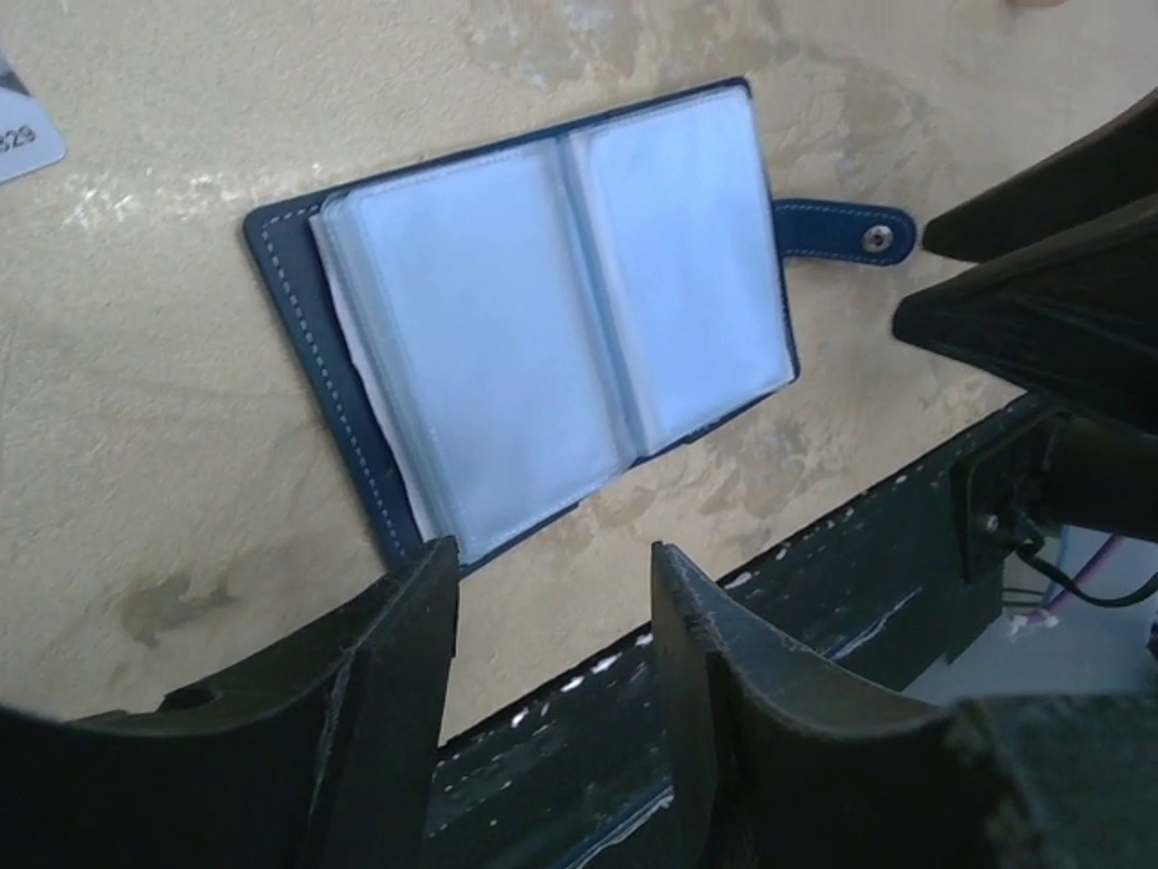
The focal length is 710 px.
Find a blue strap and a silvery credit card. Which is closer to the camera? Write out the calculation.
Blue strap: at (815, 227), depth: about 24.5 cm
Silvery credit card: at (29, 140), depth: about 12.7 cm
Comparison: 12.7 < 24.5
Closer: silvery credit card
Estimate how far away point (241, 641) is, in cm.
16.3
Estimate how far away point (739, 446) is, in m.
0.260
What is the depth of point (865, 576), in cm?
32.1
